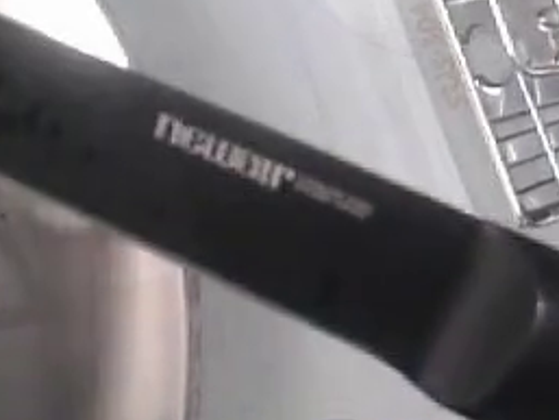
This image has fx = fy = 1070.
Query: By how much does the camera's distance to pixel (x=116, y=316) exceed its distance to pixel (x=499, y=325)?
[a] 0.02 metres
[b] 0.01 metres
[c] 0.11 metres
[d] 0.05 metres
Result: c
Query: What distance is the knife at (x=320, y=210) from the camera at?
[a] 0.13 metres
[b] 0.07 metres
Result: a
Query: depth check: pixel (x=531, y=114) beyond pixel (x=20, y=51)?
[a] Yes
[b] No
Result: a
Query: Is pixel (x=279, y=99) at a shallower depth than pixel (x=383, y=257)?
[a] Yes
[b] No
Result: b
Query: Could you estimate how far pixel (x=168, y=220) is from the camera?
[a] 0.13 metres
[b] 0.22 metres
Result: a
